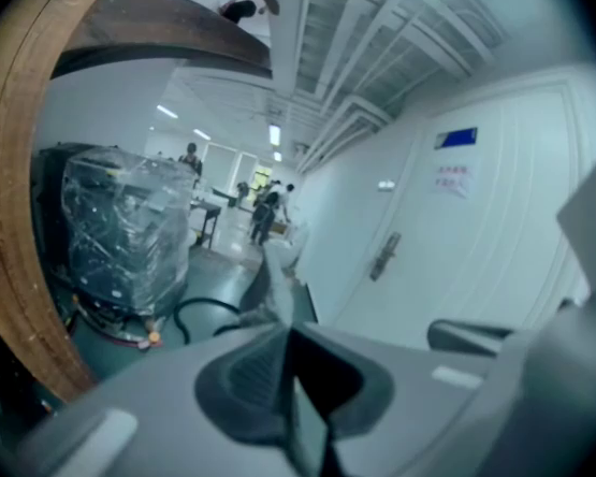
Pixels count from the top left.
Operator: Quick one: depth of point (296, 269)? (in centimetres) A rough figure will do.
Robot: The depth is 302 cm.
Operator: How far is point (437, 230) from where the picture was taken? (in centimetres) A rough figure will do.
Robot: 67 cm, roughly.
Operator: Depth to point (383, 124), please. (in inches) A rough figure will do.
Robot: It's roughly 57 in from the lens.
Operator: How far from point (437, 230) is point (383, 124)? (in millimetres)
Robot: Close to 1426 mm.
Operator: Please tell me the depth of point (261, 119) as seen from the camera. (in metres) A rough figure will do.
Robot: 2.73 m, roughly.
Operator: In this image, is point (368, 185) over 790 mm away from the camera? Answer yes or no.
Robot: yes
